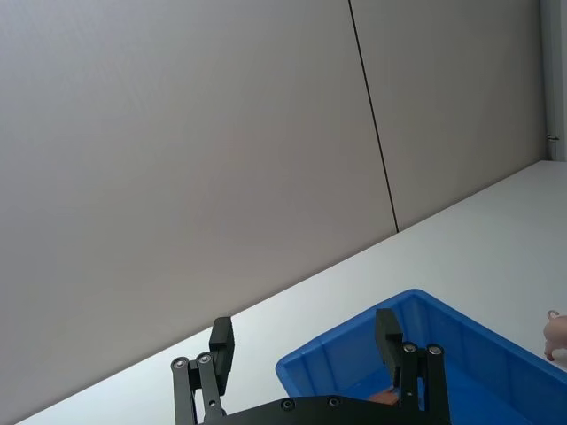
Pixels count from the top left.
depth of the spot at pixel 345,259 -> 24.8 inches.
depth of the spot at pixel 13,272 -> 17.7 inches.
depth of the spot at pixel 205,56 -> 19.6 inches.
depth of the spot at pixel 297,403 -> 4.8 inches.
